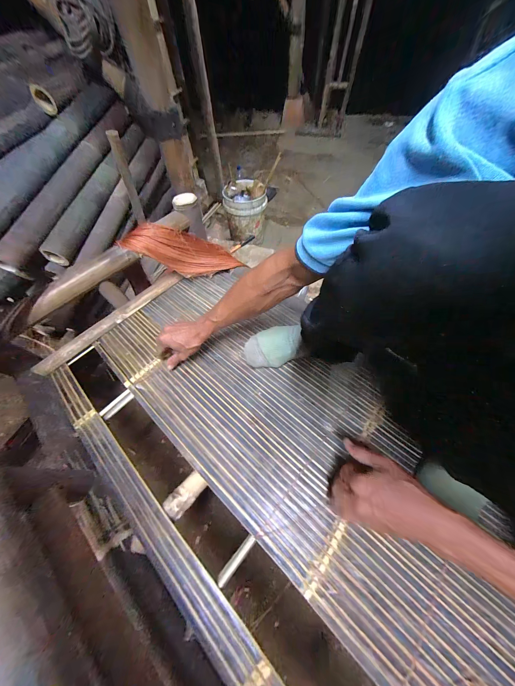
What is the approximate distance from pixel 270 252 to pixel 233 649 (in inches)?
52.25

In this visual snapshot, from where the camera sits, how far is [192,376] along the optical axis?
21.59 inches

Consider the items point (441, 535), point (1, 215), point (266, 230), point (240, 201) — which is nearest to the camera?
point (441, 535)

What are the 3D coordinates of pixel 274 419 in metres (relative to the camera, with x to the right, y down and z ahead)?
(0.037, 0.168, 0.478)

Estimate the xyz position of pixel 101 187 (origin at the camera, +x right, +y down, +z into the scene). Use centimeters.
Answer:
(-58.0, -57.7, 81.4)

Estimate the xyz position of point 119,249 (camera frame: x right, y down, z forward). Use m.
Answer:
(-0.389, -0.264, 0.618)

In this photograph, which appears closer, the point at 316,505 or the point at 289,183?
the point at 316,505

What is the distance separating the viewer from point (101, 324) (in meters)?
0.64

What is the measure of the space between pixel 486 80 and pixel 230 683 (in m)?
0.65

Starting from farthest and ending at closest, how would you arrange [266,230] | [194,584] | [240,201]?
[266,230] → [240,201] → [194,584]

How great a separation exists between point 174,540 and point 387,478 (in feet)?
1.19

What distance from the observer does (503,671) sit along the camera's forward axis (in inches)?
11.46

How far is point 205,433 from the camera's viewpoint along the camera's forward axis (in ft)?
1.53

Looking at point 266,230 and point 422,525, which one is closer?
point 422,525

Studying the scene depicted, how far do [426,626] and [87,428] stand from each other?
68.1cm

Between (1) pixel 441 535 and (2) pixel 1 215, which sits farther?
(2) pixel 1 215

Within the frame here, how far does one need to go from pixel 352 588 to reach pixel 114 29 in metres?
1.62

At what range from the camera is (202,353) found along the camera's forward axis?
22.91 inches

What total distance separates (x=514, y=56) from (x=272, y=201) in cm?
227.6

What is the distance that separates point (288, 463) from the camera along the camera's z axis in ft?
1.42

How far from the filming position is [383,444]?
44.1cm

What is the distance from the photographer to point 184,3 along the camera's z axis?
1.23 meters

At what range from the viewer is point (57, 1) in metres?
0.67
